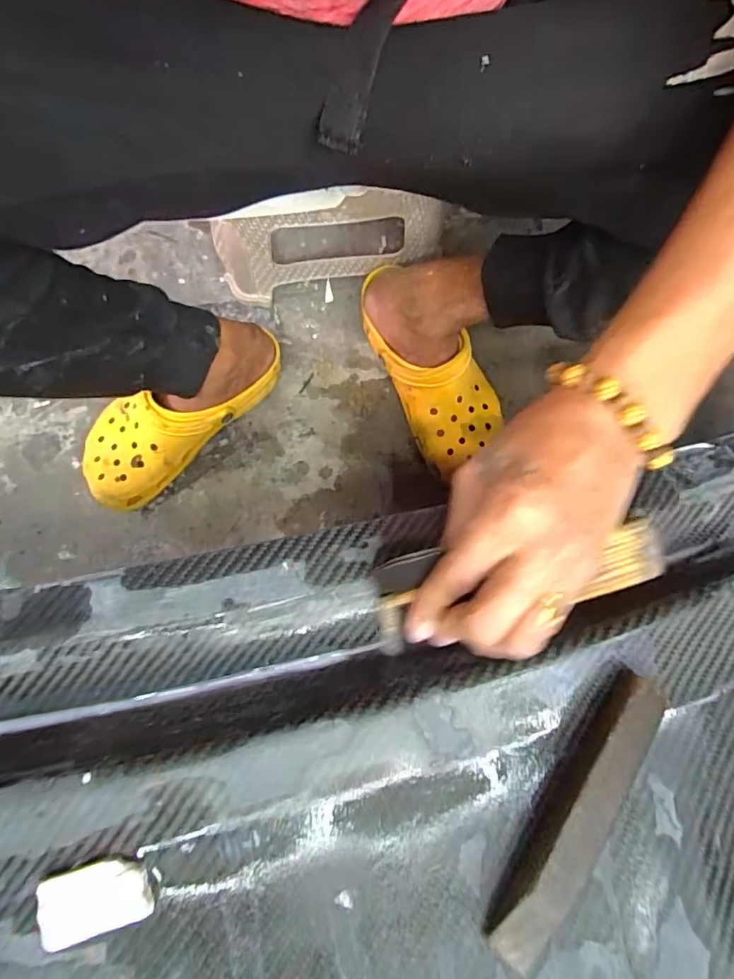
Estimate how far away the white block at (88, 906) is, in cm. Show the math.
Opposite edges: (36, 922), (150, 883)
Physical size ≈ 5.5 cm
Size in the image = √((150 − 36)² + (922 − 883)²) = 120 px
Focal length ≈ 520 px
Depth = focal length × physical size / size in the image = 520 × 5.5 / 120 = 23.8 cm
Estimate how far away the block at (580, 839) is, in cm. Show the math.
Opposite edges: (638, 676), (505, 964)
Physical size ≈ 15.0 cm
Size in the image = √((638 − 505)² + (964 − 676)²) = 317 px
Depth = focal length × physical size / size in the image = 520 × 15.0 / 317 = 24.6 cm
